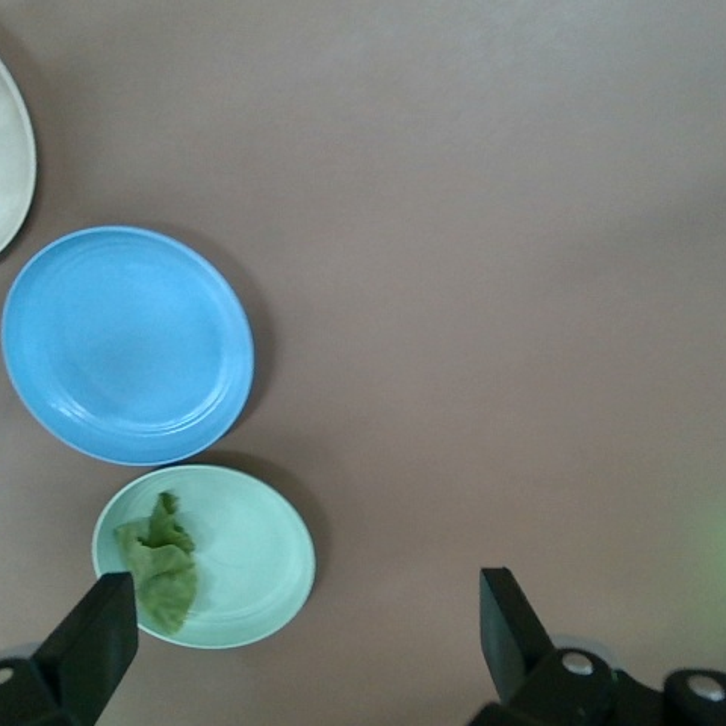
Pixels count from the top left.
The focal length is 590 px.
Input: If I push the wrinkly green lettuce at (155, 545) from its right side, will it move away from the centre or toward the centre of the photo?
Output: away from the centre
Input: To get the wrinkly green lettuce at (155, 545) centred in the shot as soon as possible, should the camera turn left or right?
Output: left
